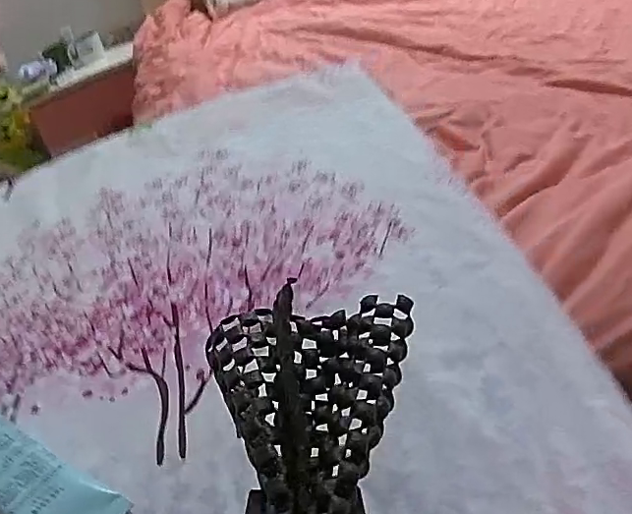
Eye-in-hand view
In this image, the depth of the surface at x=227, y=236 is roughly 0.29 m.
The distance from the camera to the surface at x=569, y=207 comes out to 0.68 m.
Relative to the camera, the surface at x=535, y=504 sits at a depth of 0.15 m.
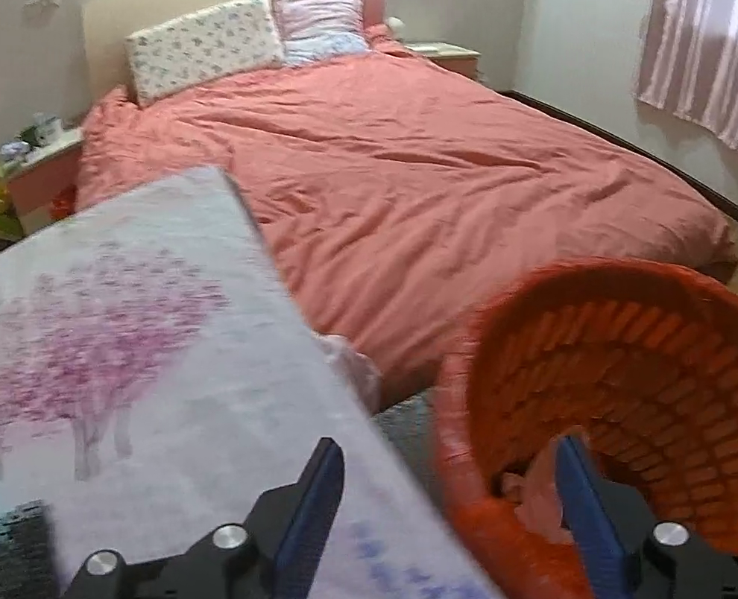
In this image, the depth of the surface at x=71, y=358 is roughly 0.25 m.
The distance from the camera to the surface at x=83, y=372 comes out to 0.24 m.
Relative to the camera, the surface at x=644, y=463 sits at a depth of 0.37 m.
